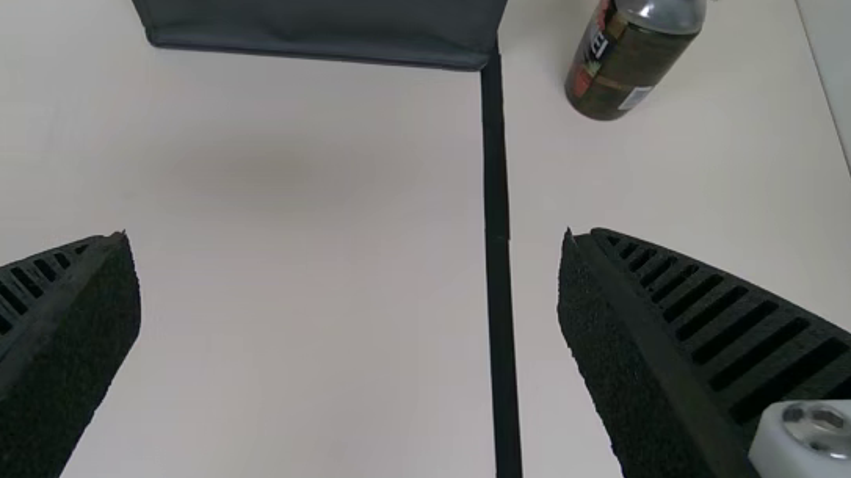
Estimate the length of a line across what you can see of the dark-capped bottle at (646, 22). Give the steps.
True span ≈ 7.0 cm
Opposite edges: (601, 0), (689, 44)
Span in the image = √((689 − 601)² + (44 − 0)²) = 98 px
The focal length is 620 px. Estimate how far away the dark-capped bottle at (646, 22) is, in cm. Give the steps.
Depth = focal length × true span / span in the image = 620 × 7.0 / 98 = 44.3 cm
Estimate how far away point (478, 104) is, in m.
0.53
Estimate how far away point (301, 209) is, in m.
0.47
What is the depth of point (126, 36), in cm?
53.2
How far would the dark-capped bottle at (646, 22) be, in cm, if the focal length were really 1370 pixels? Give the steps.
Depth = focal length × true span / span in the image = 1370 × 7.0 / 98 = 97.9 cm
